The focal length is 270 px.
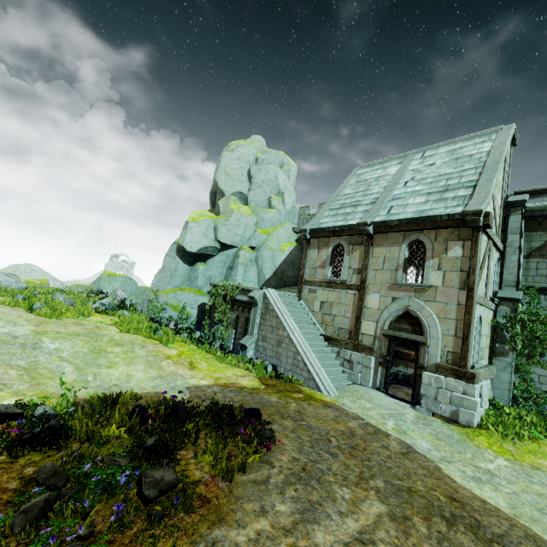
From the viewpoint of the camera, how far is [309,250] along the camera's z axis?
16.1 meters

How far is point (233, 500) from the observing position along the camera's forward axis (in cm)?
449

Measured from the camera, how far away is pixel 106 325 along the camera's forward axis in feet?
41.0

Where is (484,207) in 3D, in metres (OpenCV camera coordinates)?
(7.46, -2.35, 9.69)

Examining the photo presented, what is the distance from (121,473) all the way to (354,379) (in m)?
9.99

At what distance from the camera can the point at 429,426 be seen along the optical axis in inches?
358

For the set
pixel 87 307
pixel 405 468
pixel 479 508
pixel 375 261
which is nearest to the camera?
pixel 479 508

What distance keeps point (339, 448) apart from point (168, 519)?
4.25 metres

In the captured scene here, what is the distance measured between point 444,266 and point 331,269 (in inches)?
212

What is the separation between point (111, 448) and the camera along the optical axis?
17.5 feet

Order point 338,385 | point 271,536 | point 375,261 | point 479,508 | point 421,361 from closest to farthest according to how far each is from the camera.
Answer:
1. point 271,536
2. point 479,508
3. point 421,361
4. point 338,385
5. point 375,261

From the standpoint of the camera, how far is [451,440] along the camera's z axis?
26.9ft

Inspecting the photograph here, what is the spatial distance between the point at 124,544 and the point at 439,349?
35.2ft

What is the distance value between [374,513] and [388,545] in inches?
23.1

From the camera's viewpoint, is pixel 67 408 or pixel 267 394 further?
pixel 267 394

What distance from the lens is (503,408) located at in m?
10.8

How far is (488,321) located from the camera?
12.0 metres

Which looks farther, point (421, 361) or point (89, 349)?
point (421, 361)

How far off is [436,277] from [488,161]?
6.00m

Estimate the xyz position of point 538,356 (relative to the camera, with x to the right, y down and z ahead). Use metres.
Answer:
(11.09, 3.49, 11.47)

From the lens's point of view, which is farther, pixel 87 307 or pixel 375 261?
pixel 87 307

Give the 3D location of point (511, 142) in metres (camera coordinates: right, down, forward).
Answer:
(12.25, -6.75, 14.08)

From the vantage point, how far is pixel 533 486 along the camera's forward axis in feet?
20.9
